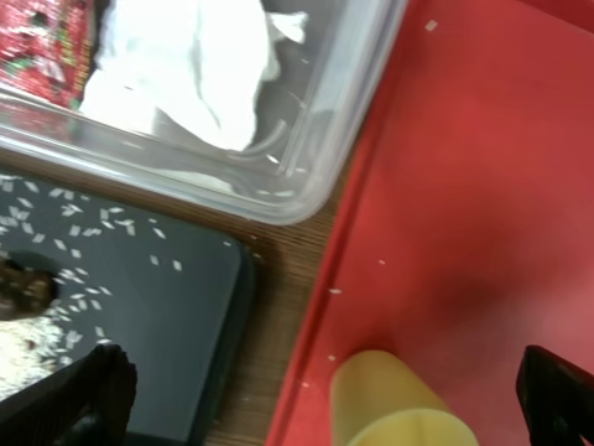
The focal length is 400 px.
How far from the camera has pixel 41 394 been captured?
0.233 ft

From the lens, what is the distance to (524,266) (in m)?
0.273

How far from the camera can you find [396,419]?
19.2 cm

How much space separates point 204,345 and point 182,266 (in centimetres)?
5.4

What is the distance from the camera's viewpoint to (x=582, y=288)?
0.278m

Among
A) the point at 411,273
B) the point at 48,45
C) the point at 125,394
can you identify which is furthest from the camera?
the point at 411,273

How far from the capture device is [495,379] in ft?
0.938

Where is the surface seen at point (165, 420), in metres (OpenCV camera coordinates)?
(-0.087, 0.132, 0.273)

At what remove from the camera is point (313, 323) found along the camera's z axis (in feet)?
0.877

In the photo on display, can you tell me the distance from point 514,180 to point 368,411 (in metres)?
0.178

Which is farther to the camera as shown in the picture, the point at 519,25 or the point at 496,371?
the point at 496,371

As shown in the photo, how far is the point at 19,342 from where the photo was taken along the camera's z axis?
0.255 meters

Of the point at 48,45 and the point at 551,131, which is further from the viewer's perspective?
the point at 551,131

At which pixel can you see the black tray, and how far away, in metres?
(177,323), 0.262 metres

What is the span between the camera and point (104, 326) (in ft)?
0.850

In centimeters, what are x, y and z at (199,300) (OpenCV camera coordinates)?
(-6.1, 4.9, 26.1)

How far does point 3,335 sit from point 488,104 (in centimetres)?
33.4

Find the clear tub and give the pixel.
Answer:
(338, 136)
